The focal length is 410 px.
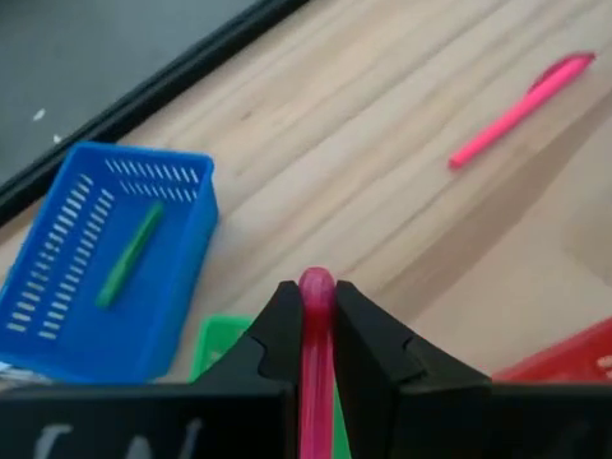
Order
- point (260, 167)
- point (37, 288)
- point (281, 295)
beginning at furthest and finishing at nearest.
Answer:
1. point (260, 167)
2. point (37, 288)
3. point (281, 295)

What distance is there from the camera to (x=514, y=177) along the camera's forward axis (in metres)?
0.296

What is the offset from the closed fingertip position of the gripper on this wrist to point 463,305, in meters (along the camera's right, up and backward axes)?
(0.095, -0.028, -0.155)

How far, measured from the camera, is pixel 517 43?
343 millimetres

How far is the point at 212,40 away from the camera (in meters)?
0.368

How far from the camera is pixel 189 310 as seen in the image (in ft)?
0.940

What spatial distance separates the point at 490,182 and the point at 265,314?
257 mm

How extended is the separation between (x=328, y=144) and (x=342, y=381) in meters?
0.260

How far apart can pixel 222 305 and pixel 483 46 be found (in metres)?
0.294

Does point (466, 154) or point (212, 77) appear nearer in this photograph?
point (466, 154)

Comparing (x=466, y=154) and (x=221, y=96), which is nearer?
(x=466, y=154)

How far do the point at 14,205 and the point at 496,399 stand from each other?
397 millimetres

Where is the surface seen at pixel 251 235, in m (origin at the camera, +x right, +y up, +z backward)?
(-0.041, -0.004, -0.304)

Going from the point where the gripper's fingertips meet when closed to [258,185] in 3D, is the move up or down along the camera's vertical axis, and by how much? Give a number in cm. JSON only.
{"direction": "up", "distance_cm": 5.4}

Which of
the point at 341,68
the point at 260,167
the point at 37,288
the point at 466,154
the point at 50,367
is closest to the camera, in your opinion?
the point at 50,367

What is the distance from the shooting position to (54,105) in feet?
5.111

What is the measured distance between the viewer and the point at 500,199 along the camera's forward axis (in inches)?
11.46

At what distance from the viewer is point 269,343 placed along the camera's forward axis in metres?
0.071

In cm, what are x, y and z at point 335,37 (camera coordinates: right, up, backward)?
(2.6, 17.2, -37.3)

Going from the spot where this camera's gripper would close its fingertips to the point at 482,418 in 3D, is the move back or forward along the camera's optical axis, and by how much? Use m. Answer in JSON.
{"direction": "back", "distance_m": 0.070}

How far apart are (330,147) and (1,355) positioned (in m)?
0.260

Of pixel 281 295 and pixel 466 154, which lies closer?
pixel 281 295

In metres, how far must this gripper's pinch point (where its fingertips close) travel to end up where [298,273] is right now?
0.178

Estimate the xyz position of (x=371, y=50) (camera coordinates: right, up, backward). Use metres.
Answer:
(0.056, 0.155, -0.361)

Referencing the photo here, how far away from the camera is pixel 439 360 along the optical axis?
67 millimetres

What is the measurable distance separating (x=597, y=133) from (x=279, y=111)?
9.22 inches

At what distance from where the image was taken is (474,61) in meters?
0.341
